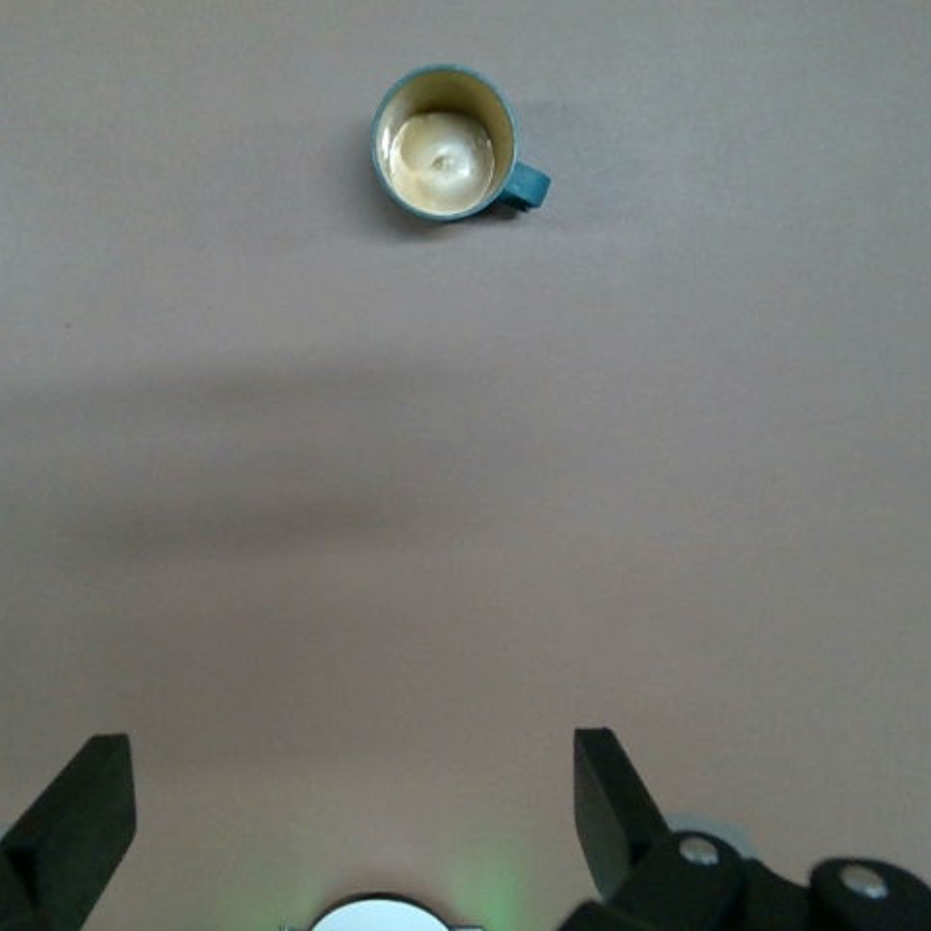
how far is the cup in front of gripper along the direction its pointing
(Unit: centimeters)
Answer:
37.1
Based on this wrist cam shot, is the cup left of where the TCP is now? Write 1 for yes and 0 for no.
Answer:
0
